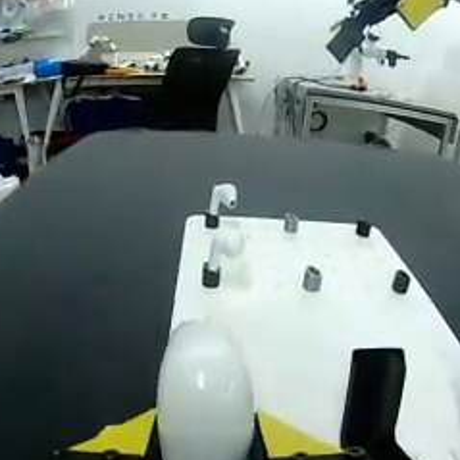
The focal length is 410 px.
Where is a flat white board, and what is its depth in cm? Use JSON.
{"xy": [339, 326], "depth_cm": 20.7}
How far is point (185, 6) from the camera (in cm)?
254.2
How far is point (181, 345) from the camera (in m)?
0.104
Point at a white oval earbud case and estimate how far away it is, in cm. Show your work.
Position in the image: (204, 401)
Opposite edges: (158, 419), (253, 419)
Size in pixels = 253 - 158 = 95 px
True size ≈ 2.3 cm
Depth = focal length · true size / size in pixels = 410 · 2.3 / 95 = 9.9 cm
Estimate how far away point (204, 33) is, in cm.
178.8
